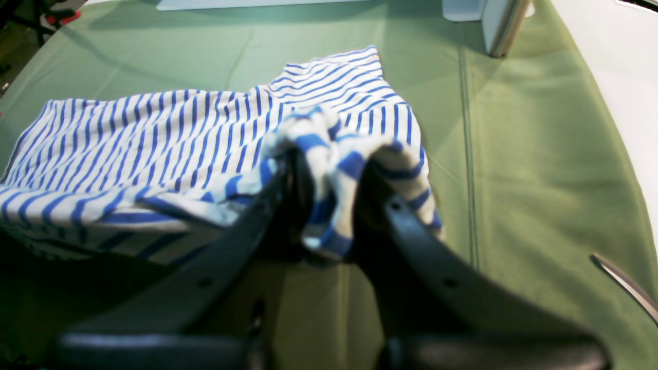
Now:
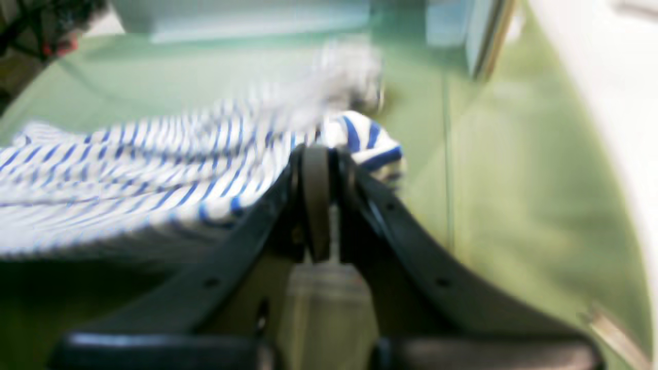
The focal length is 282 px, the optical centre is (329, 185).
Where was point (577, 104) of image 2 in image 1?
[588, 80]
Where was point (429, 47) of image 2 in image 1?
[445, 20]
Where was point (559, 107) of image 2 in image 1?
[570, 83]
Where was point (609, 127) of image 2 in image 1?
[616, 102]
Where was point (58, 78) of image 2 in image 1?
[65, 47]
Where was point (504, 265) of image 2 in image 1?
[520, 224]
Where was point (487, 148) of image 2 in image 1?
[504, 121]
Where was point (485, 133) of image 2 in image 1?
[501, 107]
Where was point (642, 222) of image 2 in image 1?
[643, 187]
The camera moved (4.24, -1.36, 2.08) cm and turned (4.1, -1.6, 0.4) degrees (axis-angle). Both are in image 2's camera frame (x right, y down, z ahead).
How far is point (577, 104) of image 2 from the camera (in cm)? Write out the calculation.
In image 1: (588, 80)
Lens distortion: small
With the camera's turn undone = (588, 80) rotated by (-4.1, 1.6, -0.4) degrees = (596, 98)
Parallax in x = 596 - 577 = 19 px
Pixels from centre = 596 - 329 = 267 px
Depth = (focal length * move right - pixels from centre * move ahead) / parallax = (282 * 4.24 - 267 * 2.08) / 19 = (1195.68 - 555.36) / 19 = 640.32 / 19 = 33.7 cm
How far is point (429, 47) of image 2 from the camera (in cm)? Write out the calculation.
In image 1: (445, 20)
Lens distortion: small
With the camera's turn undone = (445, 20) rotated by (-4.1, 1.6, -0.4) degrees = (449, 44)
Parallax in x = 449 - 429 = 20 px
Pixels from centre = 449 - 329 = 120 px
Depth = (focal length * move right - pixels from centre * move ahead) / parallax = (282 * 4.24 - 120 * 2.08) / 20 = (1195.68 - 249.6) / 20 = 946.08 / 20 = 47.3 cm
